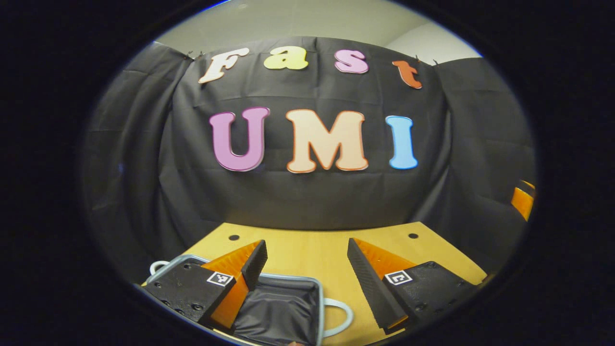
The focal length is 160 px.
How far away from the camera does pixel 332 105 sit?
0.59m

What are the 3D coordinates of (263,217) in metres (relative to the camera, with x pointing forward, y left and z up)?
(0.701, 0.212, -0.233)

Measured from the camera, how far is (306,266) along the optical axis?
17.28 inches

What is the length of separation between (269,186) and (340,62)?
0.79 m

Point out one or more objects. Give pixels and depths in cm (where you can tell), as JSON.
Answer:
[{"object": "suitcase", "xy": [283, 307]}, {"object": "wooden table", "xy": [312, 249], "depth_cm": 54.0}]

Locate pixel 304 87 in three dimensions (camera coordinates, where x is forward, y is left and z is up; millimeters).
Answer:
(582, 10, 444)

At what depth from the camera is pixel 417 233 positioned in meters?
0.56

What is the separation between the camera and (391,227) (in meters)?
0.66

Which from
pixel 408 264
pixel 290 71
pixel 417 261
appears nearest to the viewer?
pixel 408 264

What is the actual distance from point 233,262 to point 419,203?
0.86m

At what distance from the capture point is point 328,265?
441mm

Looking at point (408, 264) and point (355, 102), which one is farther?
point (355, 102)

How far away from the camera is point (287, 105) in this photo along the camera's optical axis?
0.59 meters

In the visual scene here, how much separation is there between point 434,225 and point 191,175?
135.1 centimetres

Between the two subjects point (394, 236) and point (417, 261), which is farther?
point (394, 236)

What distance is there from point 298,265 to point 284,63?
99.7 cm

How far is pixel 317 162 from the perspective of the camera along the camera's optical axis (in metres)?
0.62

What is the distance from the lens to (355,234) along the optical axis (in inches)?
25.36
